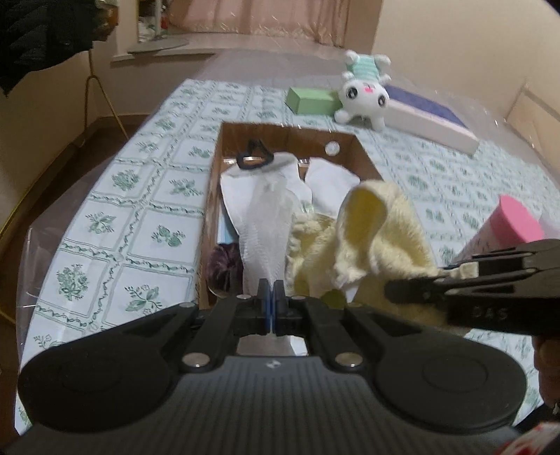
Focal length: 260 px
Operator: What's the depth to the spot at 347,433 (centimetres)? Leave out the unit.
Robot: 3.5
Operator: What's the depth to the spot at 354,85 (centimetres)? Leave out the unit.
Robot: 51.2
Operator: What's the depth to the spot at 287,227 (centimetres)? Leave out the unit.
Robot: 16.9
